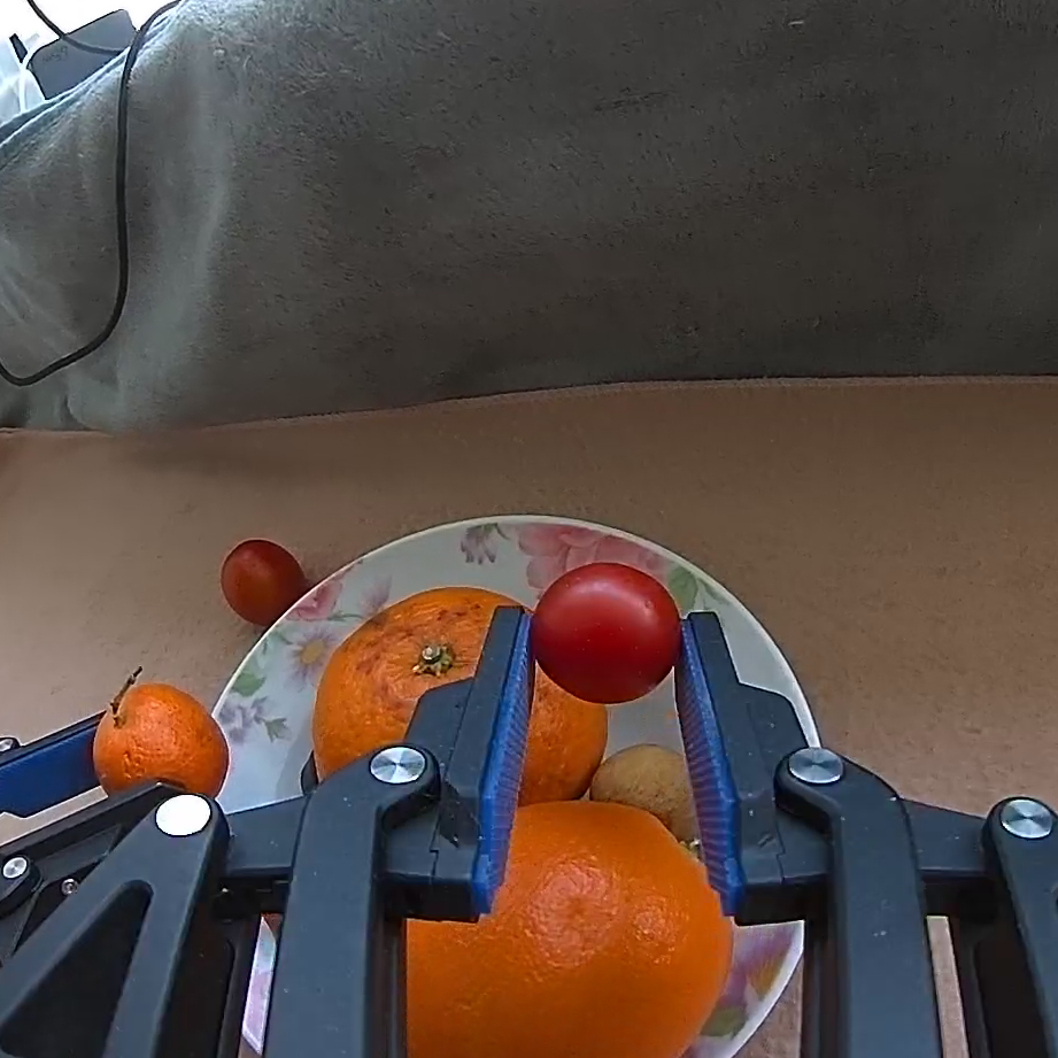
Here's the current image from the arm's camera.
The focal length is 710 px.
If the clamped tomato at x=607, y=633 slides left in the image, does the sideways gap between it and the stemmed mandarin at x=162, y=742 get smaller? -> yes
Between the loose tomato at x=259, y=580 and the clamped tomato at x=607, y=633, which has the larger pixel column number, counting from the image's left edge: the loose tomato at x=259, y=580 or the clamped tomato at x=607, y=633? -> the clamped tomato
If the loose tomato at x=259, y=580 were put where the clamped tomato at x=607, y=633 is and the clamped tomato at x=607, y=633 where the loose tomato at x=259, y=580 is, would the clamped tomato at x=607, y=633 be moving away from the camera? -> yes
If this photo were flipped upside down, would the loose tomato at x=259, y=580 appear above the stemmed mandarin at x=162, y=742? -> no
